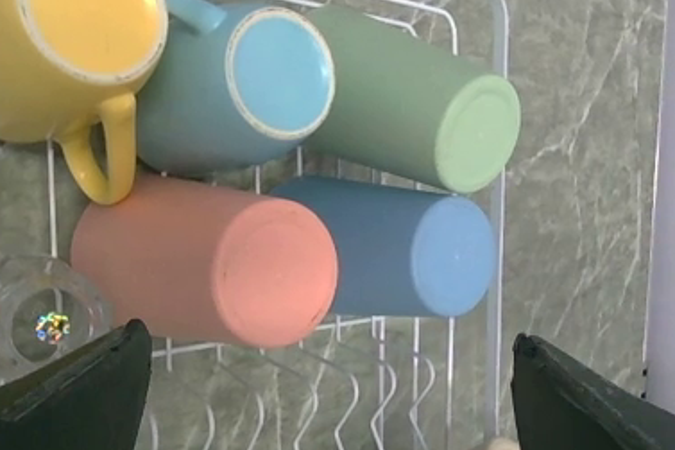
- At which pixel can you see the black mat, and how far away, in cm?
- I can't spot any black mat.
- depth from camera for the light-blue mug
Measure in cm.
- approx. 29.5 centimetres
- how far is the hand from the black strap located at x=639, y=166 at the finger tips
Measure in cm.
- I can't tell, because I don't see any black strap.
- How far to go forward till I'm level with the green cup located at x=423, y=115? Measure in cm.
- approx. 18.2 centimetres
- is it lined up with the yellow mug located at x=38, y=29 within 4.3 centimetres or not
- no
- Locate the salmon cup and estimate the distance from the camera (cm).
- x=208, y=264, 26.8 centimetres
